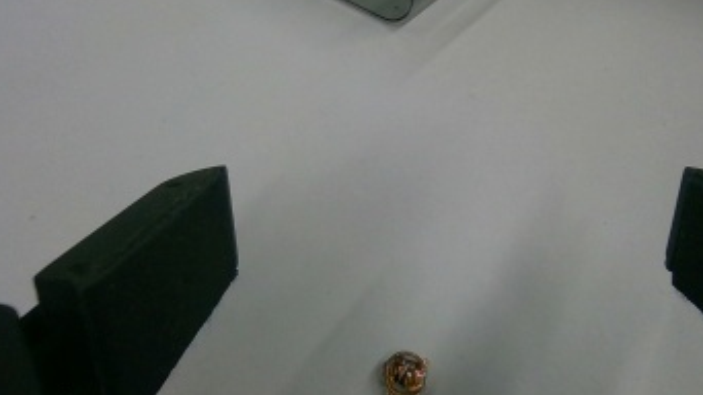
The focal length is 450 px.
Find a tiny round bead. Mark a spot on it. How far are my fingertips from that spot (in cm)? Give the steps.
Where the fingertips would meet: at (449, 182), depth ≈ 11.4 cm
Tiny round bead: at (405, 371), depth ≈ 12.2 cm
Ahead = object depth − fingertip depth = 12.2 − 11.4 = 0.8 cm
Right of the fingertips ≈ -1.1 cm
Down from the fingertips ≈ 5.3 cm
Straight-line distance = √(ahead² + right² + down²) = √(0.8² + (-1.1)² + 5.3²) = 5.5 cm
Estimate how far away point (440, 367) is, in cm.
12.8
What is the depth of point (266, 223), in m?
0.151
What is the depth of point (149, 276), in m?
0.064
